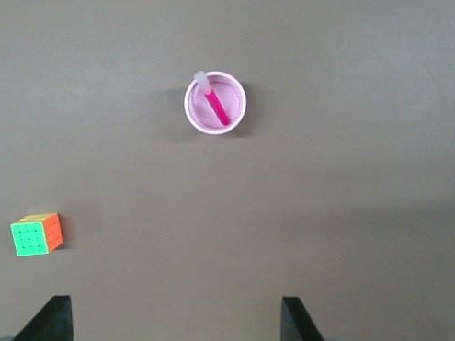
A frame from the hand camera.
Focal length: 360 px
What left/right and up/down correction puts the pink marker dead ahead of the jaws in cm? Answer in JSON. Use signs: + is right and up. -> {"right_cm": 1.6, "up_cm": 17.6}
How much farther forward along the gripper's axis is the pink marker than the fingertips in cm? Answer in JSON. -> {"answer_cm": 36.7}
